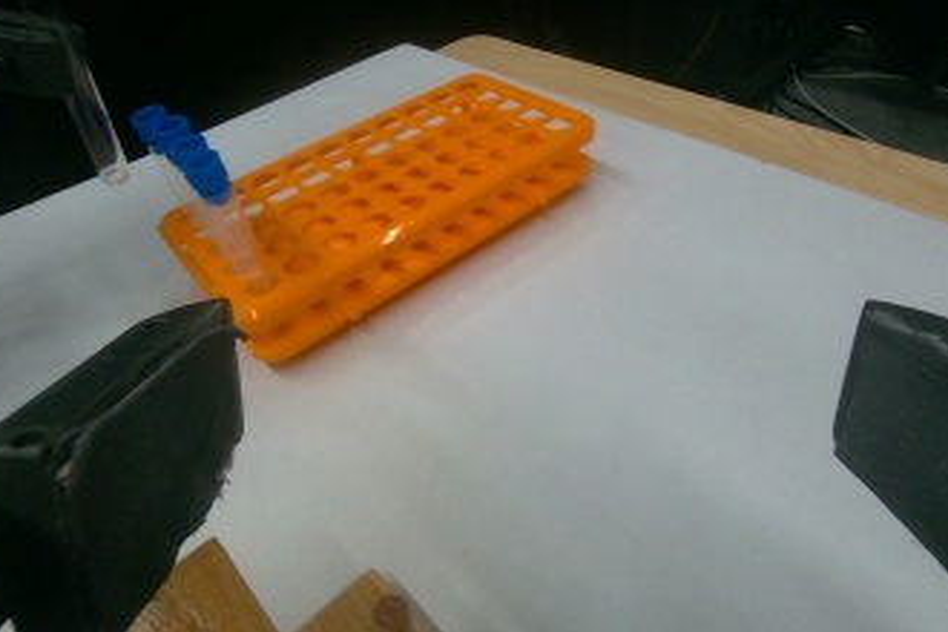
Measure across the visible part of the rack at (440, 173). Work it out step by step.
Physical size ≈ 24.0 cm
Opposite edges: (210, 295), (586, 115)
Apparent size = √((586 - 210)² + (295 - 115)²) = 417 px
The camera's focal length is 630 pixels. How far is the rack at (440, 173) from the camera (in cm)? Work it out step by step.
Depth = focal length × physical size / apparent size = 630 × 24.0 / 417 = 36.3 cm
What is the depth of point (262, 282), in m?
0.295
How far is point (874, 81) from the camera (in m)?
1.775
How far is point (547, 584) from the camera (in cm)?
22.7
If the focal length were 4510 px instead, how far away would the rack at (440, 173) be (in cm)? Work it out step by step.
Depth = focal length × physical size / apparent size = 4510 × 24.0 / 417 = 259.6 cm
